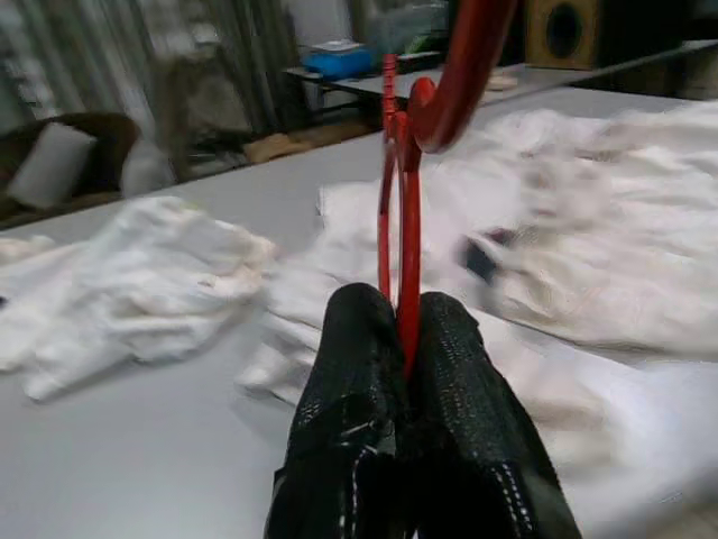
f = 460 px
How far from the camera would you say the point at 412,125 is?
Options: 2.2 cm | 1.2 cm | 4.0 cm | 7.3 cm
7.3 cm
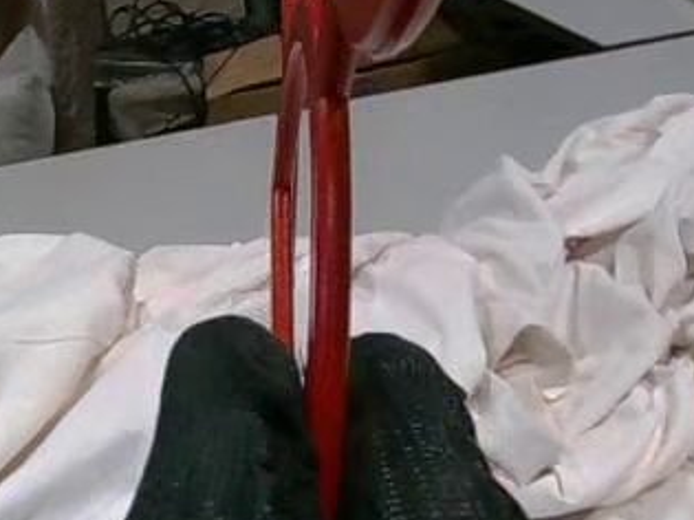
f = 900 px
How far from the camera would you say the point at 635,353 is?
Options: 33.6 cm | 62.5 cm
33.6 cm
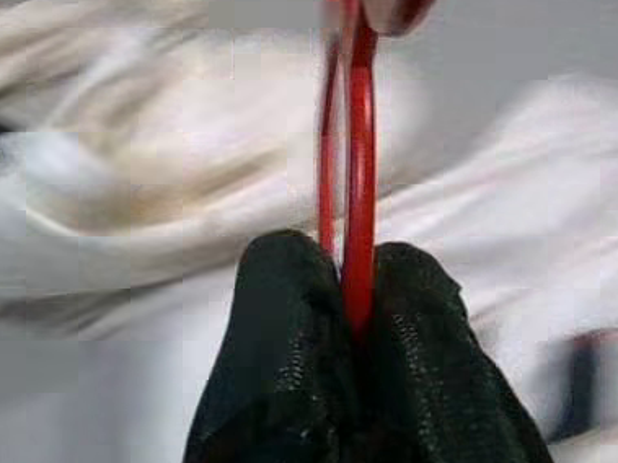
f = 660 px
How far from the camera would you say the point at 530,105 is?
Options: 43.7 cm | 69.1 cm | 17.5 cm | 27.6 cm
43.7 cm
